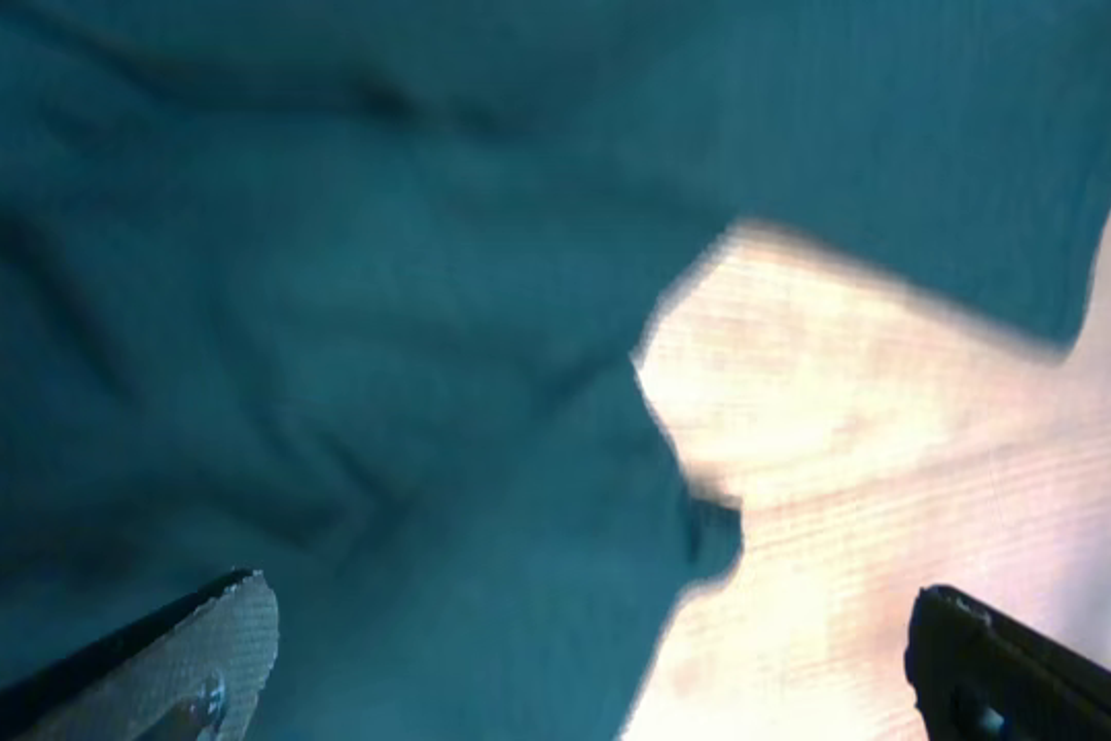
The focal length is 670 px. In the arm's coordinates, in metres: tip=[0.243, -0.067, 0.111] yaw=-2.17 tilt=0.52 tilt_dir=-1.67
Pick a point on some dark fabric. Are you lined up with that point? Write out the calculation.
Dark fabric: pixel (326, 219)
Where the gripper would land: (412, 404)
Error right in the image ≈ -0.021 m
Error up in the image ≈ 0.054 m
Image right, in the arm's axes = (cos(yaw), sin(yaw)) = (cos(-2.17), sin(-2.17)) = (-0.564, -0.826)
Image up, in the arm's axes = (-sin(yaw), cos(yaw)) = (0.826, -0.564)
Move = error right * image right + error up * image up = -0.021 * (-0.564, -0.826) + 0.054 * (0.826, -0.564) = (0.056, -0.013) m
New position = tip + move = (0.243, -0.067) + (0.056, -0.013) = (0.299, -0.080) m
Length of the move = sqrt(0.056^2 + (-0.013)^2) = 0.057 m
Lined up (within 0.02 m)? 0.057 >= 0.02, so no
